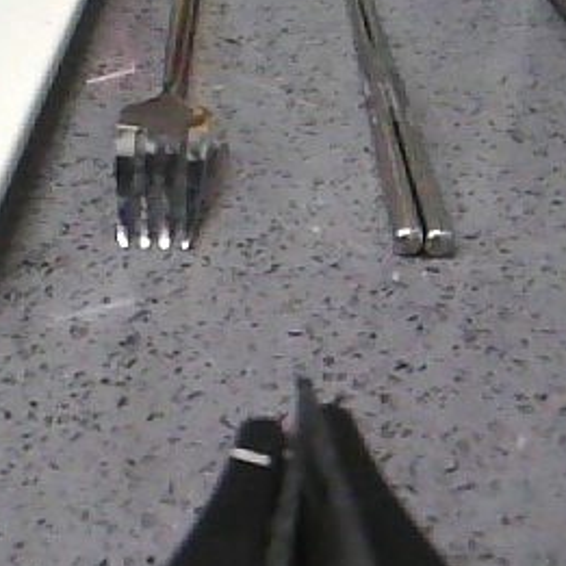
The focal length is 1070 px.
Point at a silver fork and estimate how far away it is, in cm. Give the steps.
Position in the image: (165, 131)
Opposite edges: (126, 107), (204, 107)
Apparent span = 204 - 126 = 78 px
True span ≈ 2.0 cm
Distance from the camera = focal length * true span / apparent span = 1070 * 2.0 / 78 = 27.4 cm
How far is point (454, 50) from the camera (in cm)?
35.4
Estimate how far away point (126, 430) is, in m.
0.20
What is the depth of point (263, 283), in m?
0.24
